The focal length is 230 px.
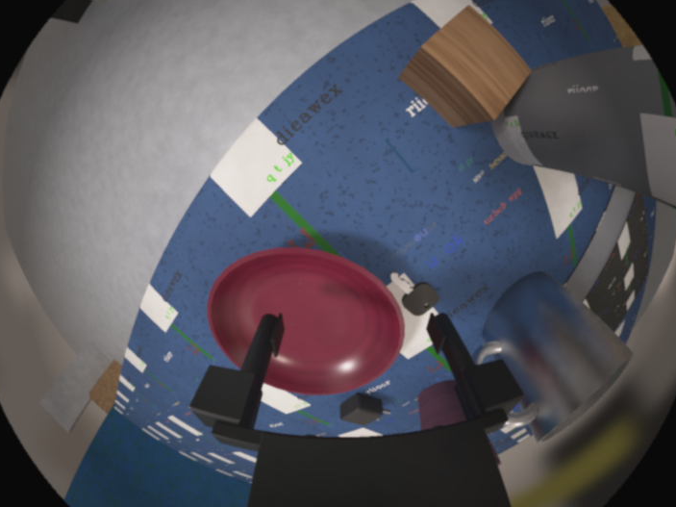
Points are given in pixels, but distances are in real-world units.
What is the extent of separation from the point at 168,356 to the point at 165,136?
858 mm

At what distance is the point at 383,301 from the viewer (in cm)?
13.1

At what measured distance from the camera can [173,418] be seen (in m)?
0.293

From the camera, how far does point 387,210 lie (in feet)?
0.418

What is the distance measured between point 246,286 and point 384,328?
94mm

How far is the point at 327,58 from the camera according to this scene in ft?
0.303

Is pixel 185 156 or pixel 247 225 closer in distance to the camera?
pixel 247 225

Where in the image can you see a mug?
[548,350]

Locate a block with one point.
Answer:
(466, 70)

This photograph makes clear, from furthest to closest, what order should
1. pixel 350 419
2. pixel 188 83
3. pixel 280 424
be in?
1. pixel 188 83
2. pixel 280 424
3. pixel 350 419

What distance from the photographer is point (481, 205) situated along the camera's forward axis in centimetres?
12.4

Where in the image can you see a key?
[416,295]

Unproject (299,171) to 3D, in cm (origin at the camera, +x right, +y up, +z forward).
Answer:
(-2.1, 4.5, 11.9)

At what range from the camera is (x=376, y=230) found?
13.2 centimetres

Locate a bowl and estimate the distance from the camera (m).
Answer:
(318, 317), 0.154 m

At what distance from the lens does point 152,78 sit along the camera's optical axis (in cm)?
51.6

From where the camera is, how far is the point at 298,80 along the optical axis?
98mm

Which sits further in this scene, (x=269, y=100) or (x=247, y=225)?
(x=269, y=100)

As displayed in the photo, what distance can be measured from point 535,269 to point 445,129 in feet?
0.452

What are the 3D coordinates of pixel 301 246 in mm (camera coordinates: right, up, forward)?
(-22, 4, 138)

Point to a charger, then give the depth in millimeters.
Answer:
(362, 409), 180 millimeters

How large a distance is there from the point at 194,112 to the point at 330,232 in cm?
85.2
